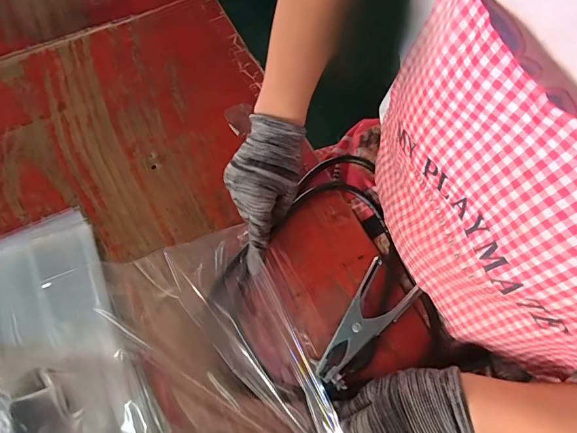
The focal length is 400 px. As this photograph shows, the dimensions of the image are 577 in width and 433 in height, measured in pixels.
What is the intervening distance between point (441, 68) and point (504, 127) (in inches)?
2.17

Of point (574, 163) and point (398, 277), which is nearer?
point (574, 163)

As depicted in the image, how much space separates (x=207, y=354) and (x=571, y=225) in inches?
12.67

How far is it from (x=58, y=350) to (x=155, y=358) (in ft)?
0.300

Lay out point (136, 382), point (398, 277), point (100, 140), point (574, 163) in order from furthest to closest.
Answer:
point (100, 140) > point (398, 277) > point (136, 382) > point (574, 163)

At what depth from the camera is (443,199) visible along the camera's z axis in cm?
30.0

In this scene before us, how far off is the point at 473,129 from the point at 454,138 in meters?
0.015

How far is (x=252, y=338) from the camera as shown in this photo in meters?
0.392

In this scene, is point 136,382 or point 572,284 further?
point 136,382

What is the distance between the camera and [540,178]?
22.4 centimetres

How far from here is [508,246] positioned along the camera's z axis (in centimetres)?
25.2

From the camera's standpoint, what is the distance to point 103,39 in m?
0.533

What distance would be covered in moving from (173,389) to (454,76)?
358 mm

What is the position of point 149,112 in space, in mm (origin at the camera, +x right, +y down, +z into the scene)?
(-174, -131, 501)

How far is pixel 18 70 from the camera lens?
20.34 inches

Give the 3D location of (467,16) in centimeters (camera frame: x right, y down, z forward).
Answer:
(10.2, -11.4, 22.8)

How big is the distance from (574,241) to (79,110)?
1.712 ft

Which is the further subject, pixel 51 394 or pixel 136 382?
pixel 136 382

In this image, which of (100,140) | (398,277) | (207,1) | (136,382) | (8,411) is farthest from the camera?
(207,1)

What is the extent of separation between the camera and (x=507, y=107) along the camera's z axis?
22.4 cm

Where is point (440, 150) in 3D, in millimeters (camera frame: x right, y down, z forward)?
(106, -46, 278)

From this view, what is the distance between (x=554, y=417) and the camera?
28.4cm

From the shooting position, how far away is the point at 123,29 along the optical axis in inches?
21.35
